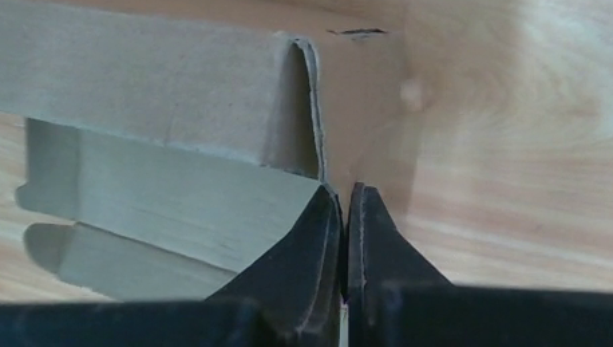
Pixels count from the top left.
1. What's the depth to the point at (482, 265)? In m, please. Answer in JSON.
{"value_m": 0.21}
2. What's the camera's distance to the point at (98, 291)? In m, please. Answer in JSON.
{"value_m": 0.29}
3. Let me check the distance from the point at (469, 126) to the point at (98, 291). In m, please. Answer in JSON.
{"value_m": 0.19}
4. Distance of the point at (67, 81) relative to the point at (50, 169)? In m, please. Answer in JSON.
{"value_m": 0.16}
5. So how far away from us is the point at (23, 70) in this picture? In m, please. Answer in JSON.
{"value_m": 0.13}
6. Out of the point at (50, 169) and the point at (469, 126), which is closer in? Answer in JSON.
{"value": "point at (469, 126)"}
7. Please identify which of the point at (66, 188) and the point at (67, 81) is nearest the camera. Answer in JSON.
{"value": "point at (67, 81)"}
